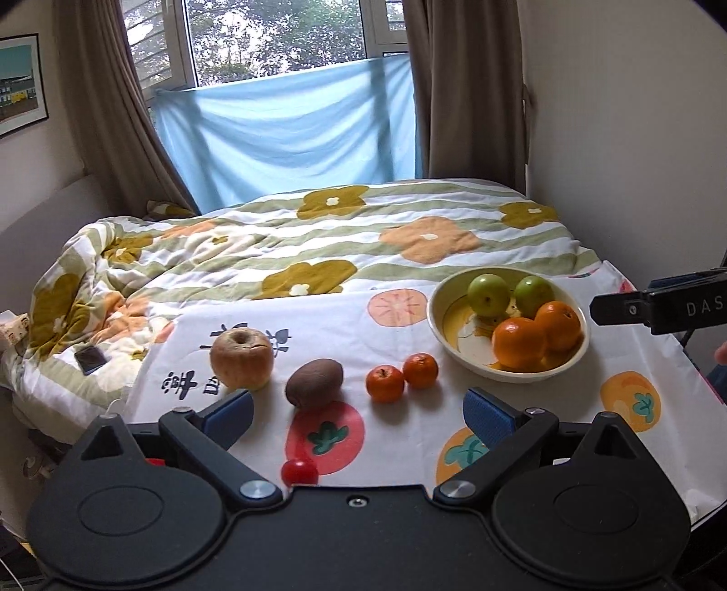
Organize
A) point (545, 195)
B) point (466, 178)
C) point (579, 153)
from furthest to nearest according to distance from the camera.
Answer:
point (466, 178) → point (545, 195) → point (579, 153)

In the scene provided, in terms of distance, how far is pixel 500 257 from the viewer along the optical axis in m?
0.868

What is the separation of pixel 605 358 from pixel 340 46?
167.1 centimetres

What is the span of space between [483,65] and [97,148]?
6.402 ft

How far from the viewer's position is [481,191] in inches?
48.44

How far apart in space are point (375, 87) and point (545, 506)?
1735 mm

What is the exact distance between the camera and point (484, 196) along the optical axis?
1197 mm

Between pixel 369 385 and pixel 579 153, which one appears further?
pixel 579 153

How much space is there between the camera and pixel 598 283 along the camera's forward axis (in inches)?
17.14

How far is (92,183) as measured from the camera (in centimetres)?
125.2

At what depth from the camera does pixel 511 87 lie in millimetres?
1155

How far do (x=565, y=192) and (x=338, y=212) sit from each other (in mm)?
916

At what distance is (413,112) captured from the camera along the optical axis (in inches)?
57.20

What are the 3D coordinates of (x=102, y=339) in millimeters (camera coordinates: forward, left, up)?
(800, 764, -72)

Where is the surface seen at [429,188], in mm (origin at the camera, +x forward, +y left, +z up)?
(1235, -278, 493)

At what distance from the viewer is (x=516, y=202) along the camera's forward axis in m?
1.142

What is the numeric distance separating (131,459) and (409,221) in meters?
1.099

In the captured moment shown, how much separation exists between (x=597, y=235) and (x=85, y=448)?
133.7 cm

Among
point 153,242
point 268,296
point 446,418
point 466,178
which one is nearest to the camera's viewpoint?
point 446,418

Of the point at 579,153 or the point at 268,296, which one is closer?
the point at 268,296

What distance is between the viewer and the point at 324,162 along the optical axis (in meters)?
1.580

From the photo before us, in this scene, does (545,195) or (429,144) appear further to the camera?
(429,144)

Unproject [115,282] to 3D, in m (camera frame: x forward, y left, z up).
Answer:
(0.950, 0.837, 0.112)
